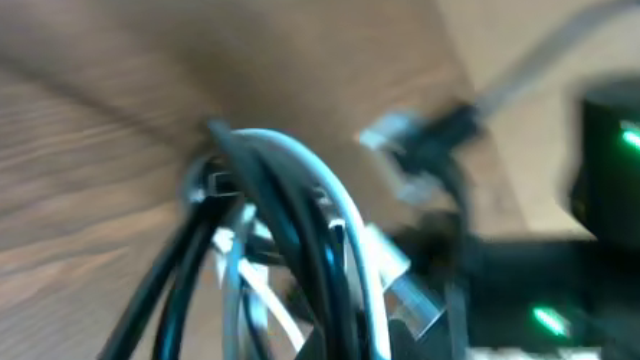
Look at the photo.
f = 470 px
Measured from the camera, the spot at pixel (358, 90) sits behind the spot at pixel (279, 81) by 8.9 centimeters.
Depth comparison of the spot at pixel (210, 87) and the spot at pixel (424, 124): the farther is the spot at pixel (210, 87).
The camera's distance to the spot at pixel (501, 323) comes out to 20.6 centimeters.
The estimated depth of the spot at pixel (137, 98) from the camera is 37.2 centimeters.
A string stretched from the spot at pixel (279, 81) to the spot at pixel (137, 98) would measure 15.3 centimeters.
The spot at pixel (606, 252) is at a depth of 19.5 centimeters.
